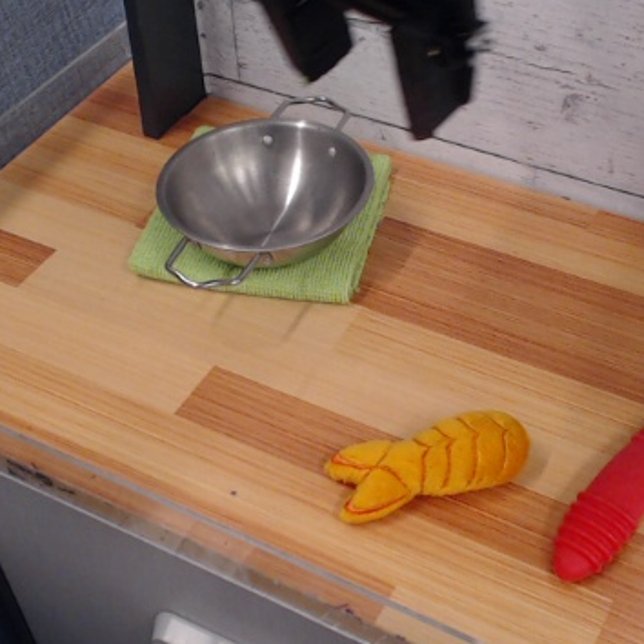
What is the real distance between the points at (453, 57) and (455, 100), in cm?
3.7
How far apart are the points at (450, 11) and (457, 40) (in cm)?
0.9
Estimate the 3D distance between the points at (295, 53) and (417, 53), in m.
0.074
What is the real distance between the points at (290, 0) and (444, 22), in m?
0.068
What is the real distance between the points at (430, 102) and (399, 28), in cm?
2.9
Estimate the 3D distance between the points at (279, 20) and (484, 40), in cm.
8.3
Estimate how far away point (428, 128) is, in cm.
37.2
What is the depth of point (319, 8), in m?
0.394
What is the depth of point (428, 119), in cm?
36.7
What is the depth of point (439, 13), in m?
0.335
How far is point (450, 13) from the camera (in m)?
0.339
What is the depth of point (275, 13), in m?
0.386
